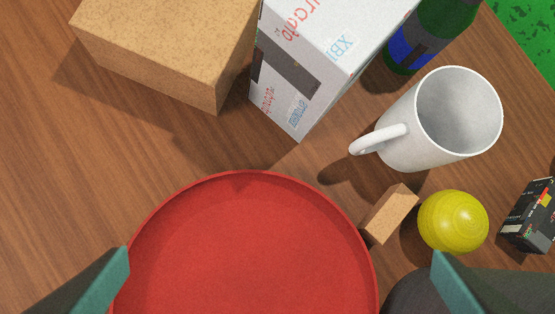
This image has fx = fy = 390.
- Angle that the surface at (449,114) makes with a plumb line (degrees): 2°
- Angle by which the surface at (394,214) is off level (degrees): 0°
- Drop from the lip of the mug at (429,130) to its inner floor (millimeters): 87 mm
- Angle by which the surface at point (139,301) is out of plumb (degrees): 64°
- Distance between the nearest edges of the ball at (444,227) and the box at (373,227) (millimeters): 5 mm
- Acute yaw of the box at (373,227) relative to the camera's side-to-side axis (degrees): 48°
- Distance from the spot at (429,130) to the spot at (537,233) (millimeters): 130 mm
